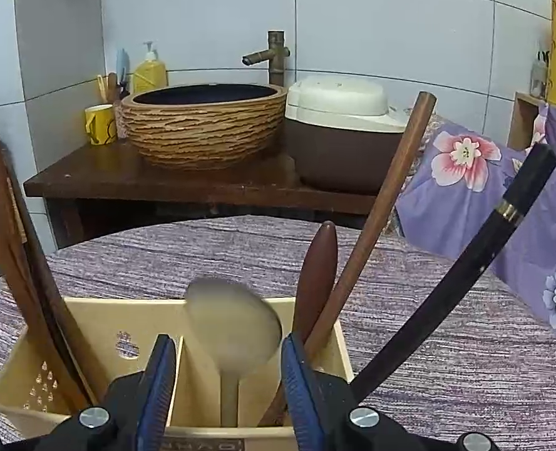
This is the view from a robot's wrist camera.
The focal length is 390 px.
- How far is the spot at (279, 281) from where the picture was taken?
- 45 centimetres.
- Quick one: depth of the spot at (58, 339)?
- 16 centimetres.
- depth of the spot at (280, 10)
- 97 centimetres.
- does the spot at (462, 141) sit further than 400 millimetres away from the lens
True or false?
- True.
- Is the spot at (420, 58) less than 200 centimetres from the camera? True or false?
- True.
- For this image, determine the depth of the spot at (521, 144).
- 101 centimetres.
